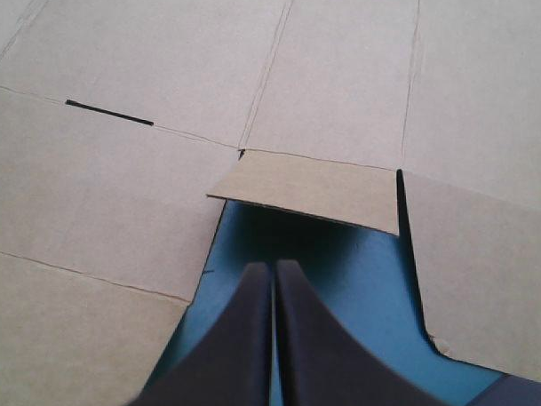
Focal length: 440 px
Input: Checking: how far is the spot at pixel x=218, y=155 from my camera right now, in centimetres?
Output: 27.6 centimetres
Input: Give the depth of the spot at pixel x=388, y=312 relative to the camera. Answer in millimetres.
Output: 248 millimetres
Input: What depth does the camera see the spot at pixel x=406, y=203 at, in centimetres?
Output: 27.7 centimetres
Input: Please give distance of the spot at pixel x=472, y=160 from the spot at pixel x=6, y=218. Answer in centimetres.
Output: 28.9 centimetres
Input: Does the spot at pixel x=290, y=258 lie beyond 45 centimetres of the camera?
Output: no
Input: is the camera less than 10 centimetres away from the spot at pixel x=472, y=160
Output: no
